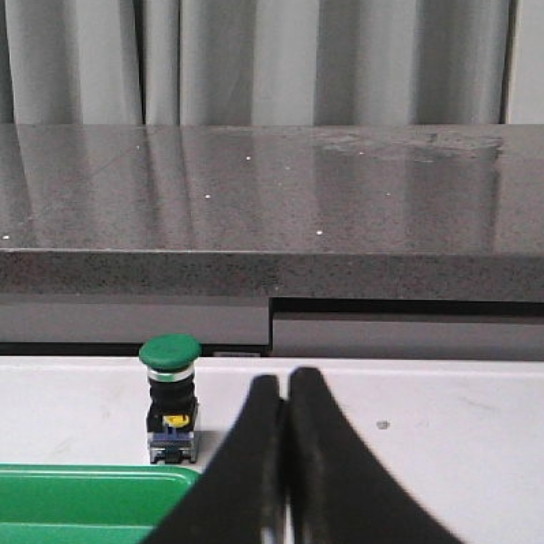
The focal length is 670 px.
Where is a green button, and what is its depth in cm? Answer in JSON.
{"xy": [167, 351], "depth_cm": 42.9}
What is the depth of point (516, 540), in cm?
37.7
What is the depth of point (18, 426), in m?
0.480
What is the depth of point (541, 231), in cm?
58.2
